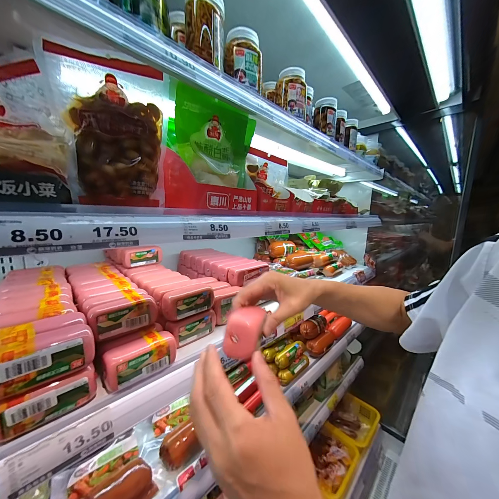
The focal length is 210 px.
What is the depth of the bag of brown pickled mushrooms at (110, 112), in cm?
30.1
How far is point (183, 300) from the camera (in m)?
0.410
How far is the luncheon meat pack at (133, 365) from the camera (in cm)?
33.2
